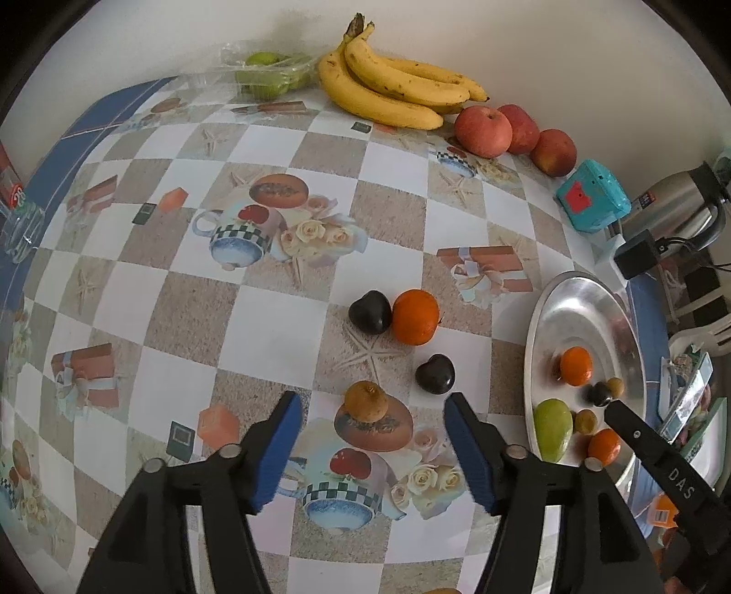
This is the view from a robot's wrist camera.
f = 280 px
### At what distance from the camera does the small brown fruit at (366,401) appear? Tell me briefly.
Somewhere near 158 millimetres.

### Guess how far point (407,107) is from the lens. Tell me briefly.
247 millimetres.

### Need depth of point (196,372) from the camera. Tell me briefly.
Roughly 160 millimetres.

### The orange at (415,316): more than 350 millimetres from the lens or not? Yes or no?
no

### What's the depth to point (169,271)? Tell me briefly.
It's roughly 175 millimetres from the lens.

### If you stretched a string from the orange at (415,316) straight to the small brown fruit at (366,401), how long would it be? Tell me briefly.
My estimate is 59 millimetres.

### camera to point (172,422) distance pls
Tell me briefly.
About 145 millimetres from the camera.

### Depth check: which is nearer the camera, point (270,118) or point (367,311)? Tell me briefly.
Point (367,311) is in front.

